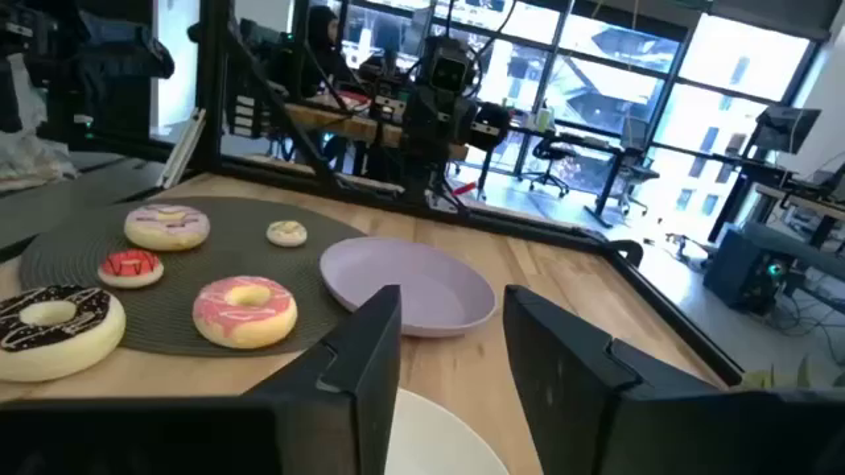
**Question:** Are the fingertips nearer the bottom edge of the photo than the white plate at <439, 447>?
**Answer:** no

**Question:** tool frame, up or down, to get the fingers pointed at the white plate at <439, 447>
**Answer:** down

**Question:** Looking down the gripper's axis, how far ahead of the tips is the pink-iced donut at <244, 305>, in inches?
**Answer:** 8.6 inches

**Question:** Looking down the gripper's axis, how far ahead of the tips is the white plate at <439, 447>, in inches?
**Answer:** 4.9 inches

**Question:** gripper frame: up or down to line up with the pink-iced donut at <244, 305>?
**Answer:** down

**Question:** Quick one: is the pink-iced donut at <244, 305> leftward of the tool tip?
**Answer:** yes

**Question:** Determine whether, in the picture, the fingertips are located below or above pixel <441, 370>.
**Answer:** above

